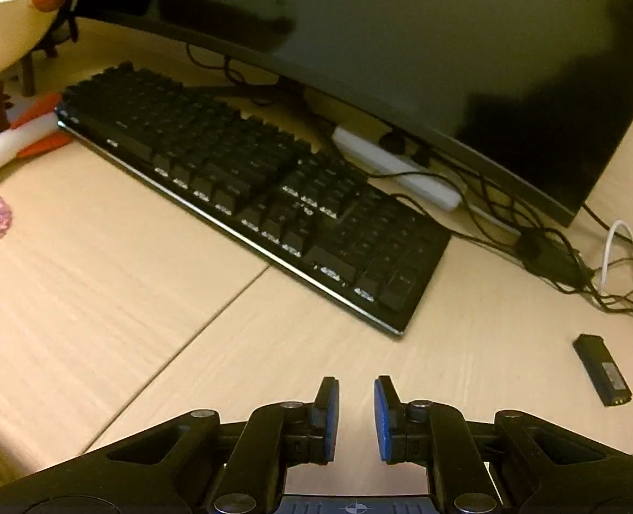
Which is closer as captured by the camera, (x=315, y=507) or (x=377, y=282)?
(x=315, y=507)

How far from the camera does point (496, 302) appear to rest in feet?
1.21

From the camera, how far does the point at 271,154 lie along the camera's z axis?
0.34 meters

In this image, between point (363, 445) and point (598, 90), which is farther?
point (598, 90)

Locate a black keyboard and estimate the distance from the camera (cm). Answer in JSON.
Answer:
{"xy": [256, 189], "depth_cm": 31.5}

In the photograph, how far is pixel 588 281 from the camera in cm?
42.6

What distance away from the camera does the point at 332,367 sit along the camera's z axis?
250mm

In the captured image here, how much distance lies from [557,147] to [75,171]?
43.8 cm

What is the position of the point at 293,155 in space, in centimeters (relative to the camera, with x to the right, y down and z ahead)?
(-2.1, -8.7, 34.5)

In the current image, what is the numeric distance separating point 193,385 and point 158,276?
8.4 cm

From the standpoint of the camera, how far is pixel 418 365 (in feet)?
0.90

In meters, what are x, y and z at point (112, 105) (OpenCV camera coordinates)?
(-0.199, -0.148, 0.343)

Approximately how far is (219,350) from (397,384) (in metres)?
0.12

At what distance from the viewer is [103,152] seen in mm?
322

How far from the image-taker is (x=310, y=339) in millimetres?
261

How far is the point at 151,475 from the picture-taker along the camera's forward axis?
6.5cm

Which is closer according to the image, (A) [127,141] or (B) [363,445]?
(B) [363,445]

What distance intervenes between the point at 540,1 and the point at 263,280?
345mm
